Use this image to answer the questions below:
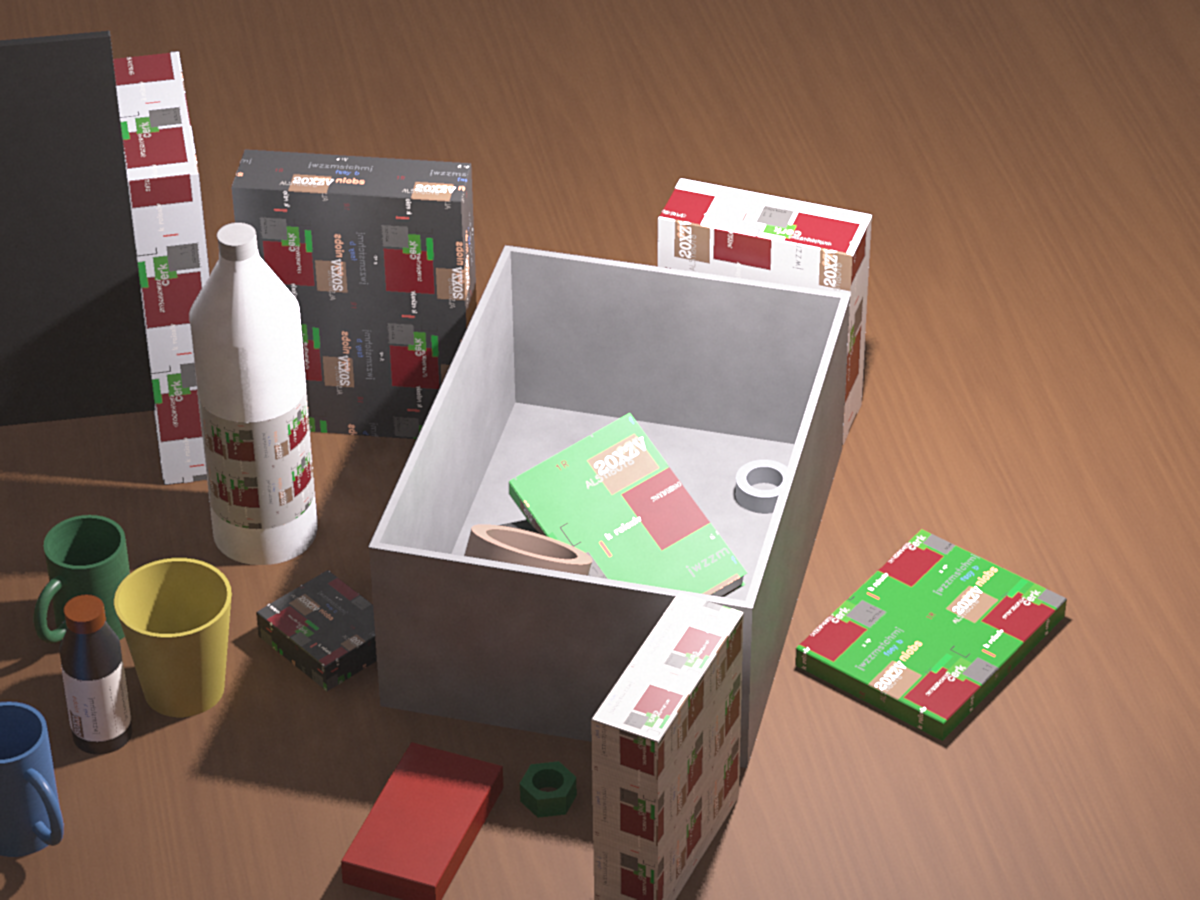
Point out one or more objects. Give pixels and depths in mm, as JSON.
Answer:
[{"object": "bottle", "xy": [253, 406], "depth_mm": 2667}, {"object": "mug", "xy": [26, 783], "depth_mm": 2479}]

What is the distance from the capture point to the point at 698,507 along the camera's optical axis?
2715mm

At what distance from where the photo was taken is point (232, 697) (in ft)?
8.707

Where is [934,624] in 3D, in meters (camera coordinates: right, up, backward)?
(0.271, -0.142, -2.682)

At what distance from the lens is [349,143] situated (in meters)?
3.253

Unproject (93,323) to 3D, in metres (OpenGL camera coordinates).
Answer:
(-0.409, 0.102, -2.667)

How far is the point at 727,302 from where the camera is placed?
9.207 feet

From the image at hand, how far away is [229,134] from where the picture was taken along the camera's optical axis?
3.267 meters

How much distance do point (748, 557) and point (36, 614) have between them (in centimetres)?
59.1

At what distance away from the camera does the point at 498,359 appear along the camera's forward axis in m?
2.845

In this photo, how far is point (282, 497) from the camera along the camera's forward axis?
2.736 meters

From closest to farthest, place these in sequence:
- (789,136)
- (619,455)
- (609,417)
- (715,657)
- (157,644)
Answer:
(715,657)
(157,644)
(619,455)
(609,417)
(789,136)

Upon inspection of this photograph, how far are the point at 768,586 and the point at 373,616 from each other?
343 mm

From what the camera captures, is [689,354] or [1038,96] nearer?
[689,354]

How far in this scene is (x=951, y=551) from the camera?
275.0 centimetres

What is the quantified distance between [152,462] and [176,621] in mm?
259

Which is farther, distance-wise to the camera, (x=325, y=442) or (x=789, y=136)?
(x=789, y=136)

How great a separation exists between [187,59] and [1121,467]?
1.090 m
